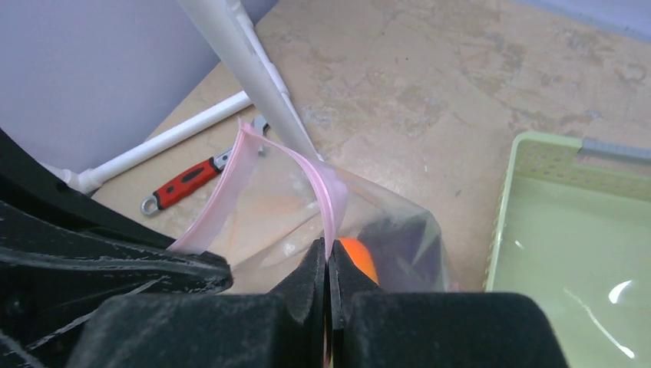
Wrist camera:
**Which is nearer in depth, point (141, 86) or point (626, 112)?**
point (626, 112)

**Find the distance between point (626, 112) and point (141, 86). (in centimeters) Leave out the unit.**
71

**distance from camera to point (238, 121) in centimeters? Leave out the unit.**
54

